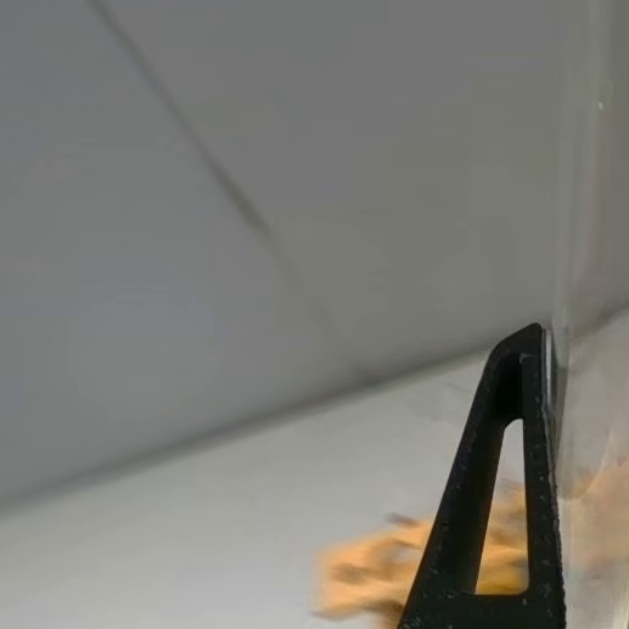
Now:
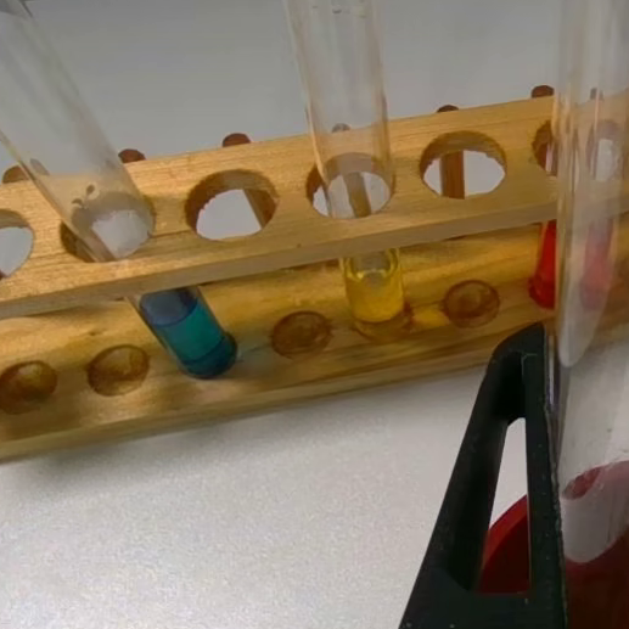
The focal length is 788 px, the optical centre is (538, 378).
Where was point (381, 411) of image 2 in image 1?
out of view
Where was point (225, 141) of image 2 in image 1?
hidden
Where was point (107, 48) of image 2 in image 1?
[460, 396]
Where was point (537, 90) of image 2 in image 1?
out of view
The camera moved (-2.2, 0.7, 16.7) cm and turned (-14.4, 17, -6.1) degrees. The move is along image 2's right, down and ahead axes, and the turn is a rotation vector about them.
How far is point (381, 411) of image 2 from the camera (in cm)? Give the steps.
Same point in image 1: out of view, so can't triangulate
Depth by eye ≈ 27.0 cm
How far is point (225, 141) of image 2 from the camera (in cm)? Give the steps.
Same point in image 1: hidden, so can't triangulate
Depth by eye ≈ 31.0 cm
